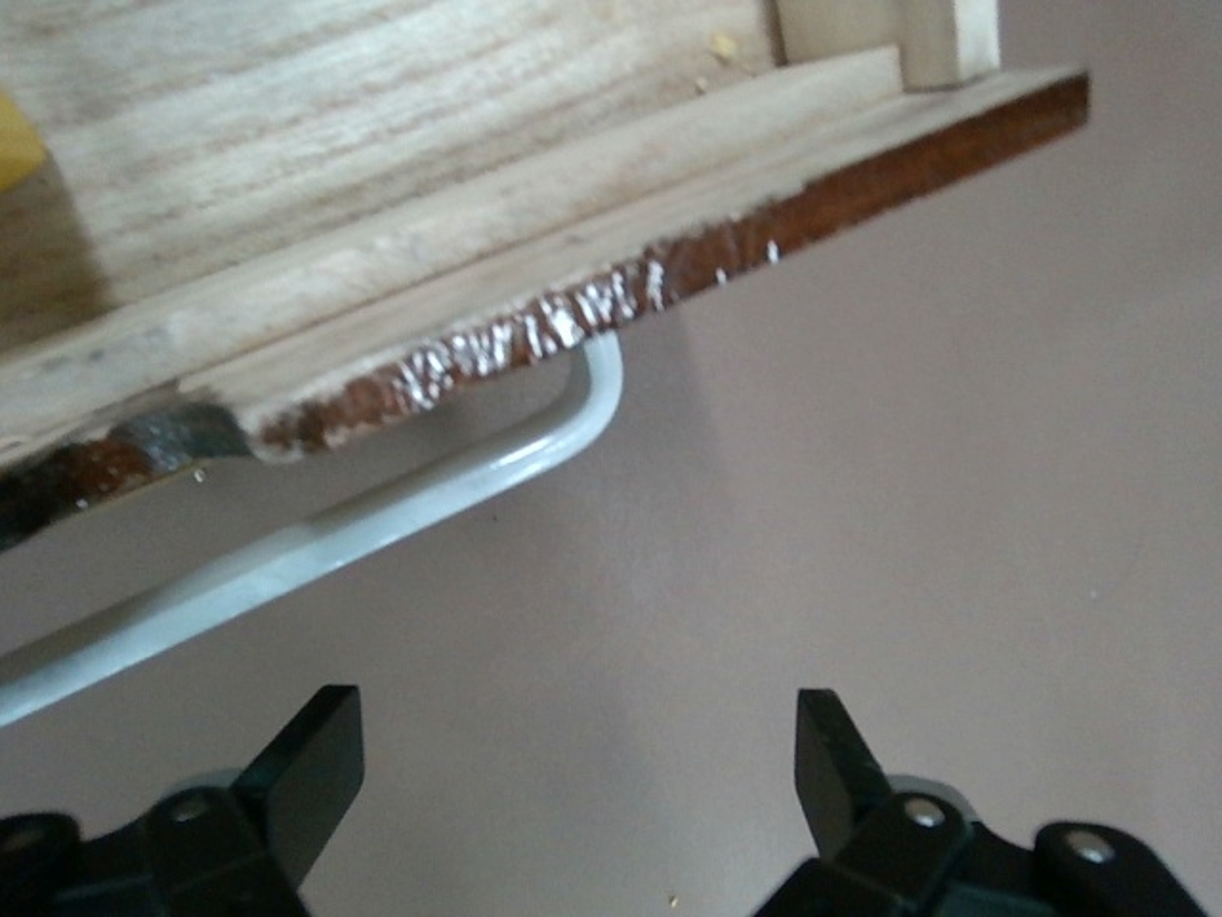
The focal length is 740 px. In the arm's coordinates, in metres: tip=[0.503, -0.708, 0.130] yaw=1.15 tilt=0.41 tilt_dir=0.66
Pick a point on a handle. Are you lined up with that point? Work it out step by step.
Handle: pixel (382, 526)
Spot straight below the gripper: (464, 541)
Error right in the picture: about -0.033 m
Error up in the picture: about 0.048 m
Picture right, in the arm's axes = (cos(yaw), sin(yaw)) = (cos(1.15), sin(1.15)) = (0.408, 0.913)
Picture up, in the arm's axes = (-sin(yaw), cos(yaw)) = (-0.913, 0.408)
Move = error right * picture right + error up * picture up = -0.033 * (0.408, 0.913) + 0.048 * (-0.913, 0.408) = (-0.057, -0.011) m
Goal = tip + move = (0.503, -0.708) + (-0.057, -0.011) = (0.446, -0.719) m
Distance to move = sqrt((-0.057)^2 + (-0.011)^2) = 0.058 m
Lined up (within 0.02 m)? 0.058 >= 0.02, so no
